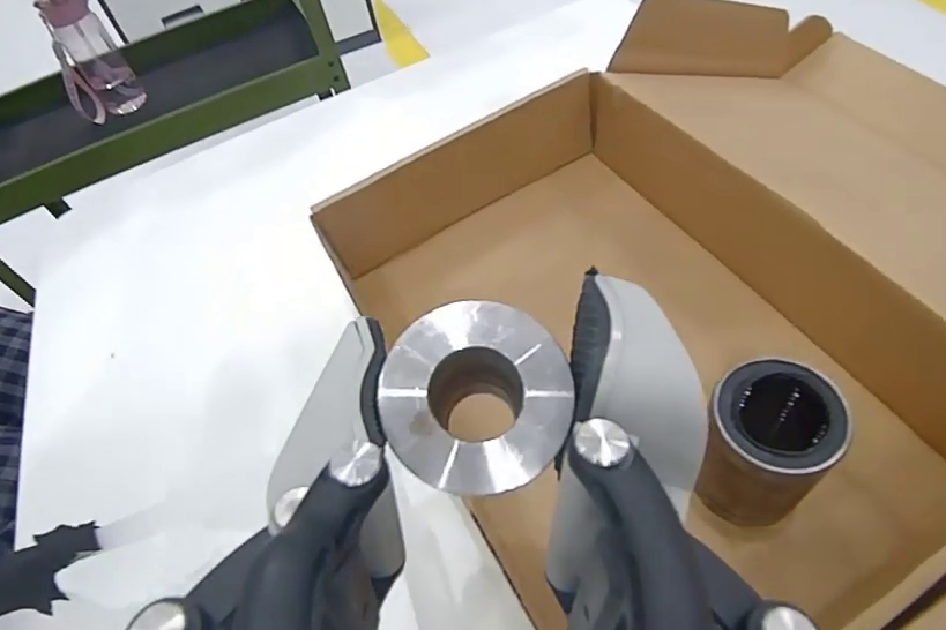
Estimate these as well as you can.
Edge to edge, the metal disc at [514, 345] spans 3.7 centimeters.
The cylinder at [781, 421] has a depth from the camera of 23.5 centimeters.
The camera is separated from the metal disc at [514, 345] by 10.9 centimeters.
